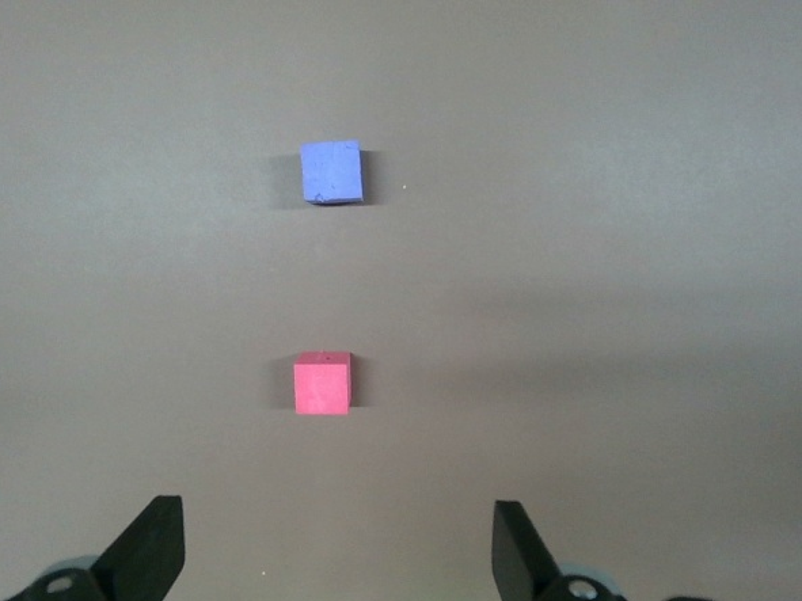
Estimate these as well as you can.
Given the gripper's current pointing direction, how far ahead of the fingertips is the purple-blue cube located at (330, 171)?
402 mm
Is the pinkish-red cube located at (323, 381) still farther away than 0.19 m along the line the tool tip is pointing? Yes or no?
Yes
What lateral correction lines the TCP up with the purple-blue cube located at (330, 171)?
34 mm to the left
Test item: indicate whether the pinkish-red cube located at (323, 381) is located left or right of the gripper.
Left
